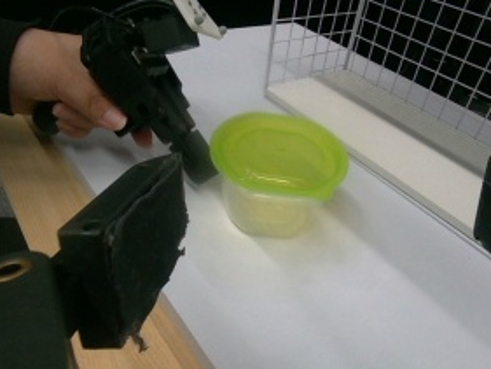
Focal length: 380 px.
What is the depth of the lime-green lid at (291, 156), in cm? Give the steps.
Actual size ≈ 10.6 cm
Edges: (210, 144), (346, 164)
Apparent size = √((346 − 210)² + (164 − 144)²) = 137 px
Distance = focal length × actual size ÷ apparent size = 380 × 10.6 ÷ 137 = 29.4 cm
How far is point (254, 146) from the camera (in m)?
0.317
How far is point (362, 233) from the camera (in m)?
0.317
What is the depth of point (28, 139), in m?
0.353
